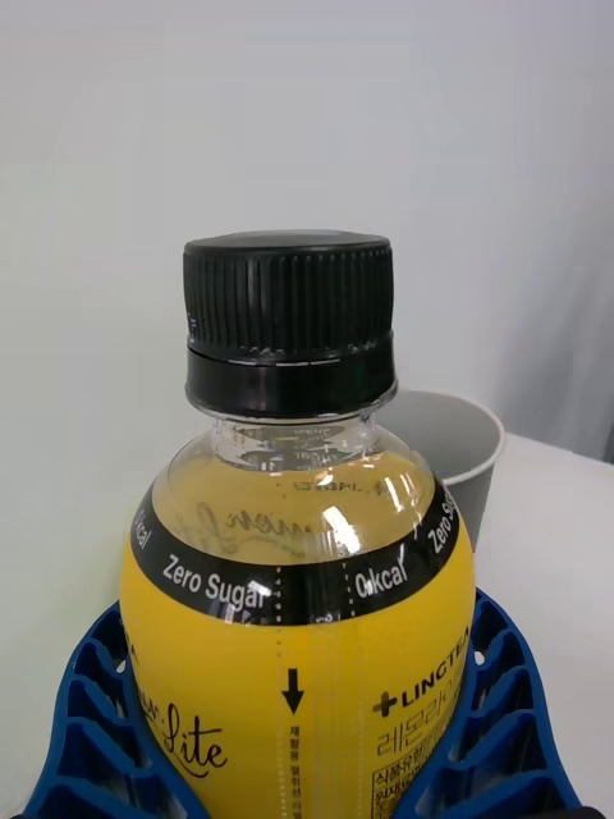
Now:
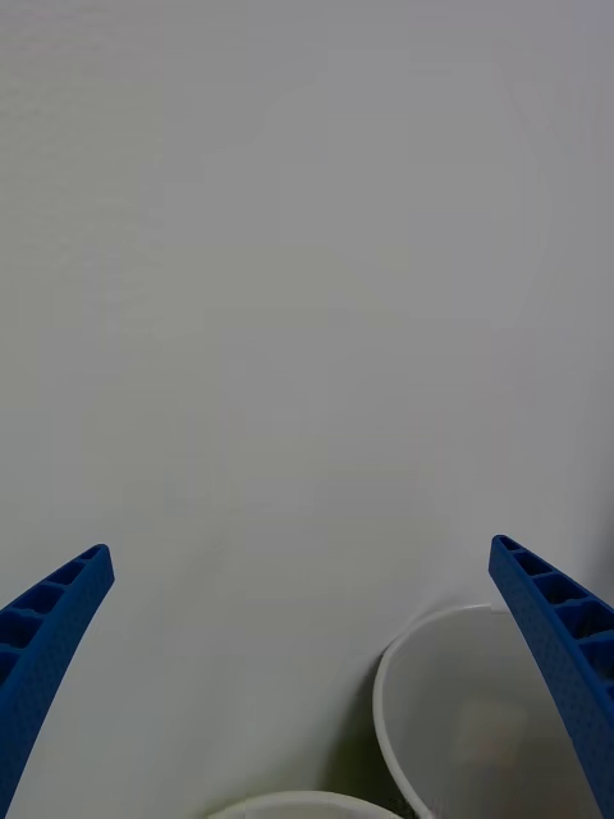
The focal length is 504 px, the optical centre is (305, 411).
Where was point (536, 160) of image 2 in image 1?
[402, 82]
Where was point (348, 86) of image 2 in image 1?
[255, 52]
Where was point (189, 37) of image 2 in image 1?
[163, 40]
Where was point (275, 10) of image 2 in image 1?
[207, 15]
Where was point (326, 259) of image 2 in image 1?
[252, 158]
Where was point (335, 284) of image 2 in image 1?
[259, 173]
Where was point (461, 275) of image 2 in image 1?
[348, 166]
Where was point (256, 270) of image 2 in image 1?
[210, 166]
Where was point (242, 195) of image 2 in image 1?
[199, 123]
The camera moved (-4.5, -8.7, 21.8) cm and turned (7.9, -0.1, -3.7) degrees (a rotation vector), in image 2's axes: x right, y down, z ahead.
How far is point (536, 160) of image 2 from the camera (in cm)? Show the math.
In image 1: (402, 82)
Lens distortion: small
Without the rotation = (402, 82) rotated by (-7.9, 0.1, 3.7) degrees = (413, 180)
Shift in x = 413 - 536 = -123 px
Pixels from centre = 413 - 305 = 108 px
Depth = (focal length * move right - pixels from centre * move ahead) / shift = (504 * (-4.5) - 108 * 21.8) / (-123) = (-2268 - 2354.4) / (-123) = -4622.4 / (-123) = 37.6 cm
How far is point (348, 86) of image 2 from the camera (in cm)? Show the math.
In image 1: (255, 52)
Lens distortion: small
Without the rotation = (255, 52) rotated by (-7.9, 0.1, 3.7) degrees = (279, 146)
Shift in x = 279 - 348 = -69 px
Pixels from centre = 279 - 305 = -26 px
Depth = (focal length * move right - pixels from centre * move ahead) / shift = (504 * (-4.5) - (-26) * 21.8) / (-69) = (-2268 - (-566.8)) / (-69) = -1701.2 / (-69) = 24.7 cm
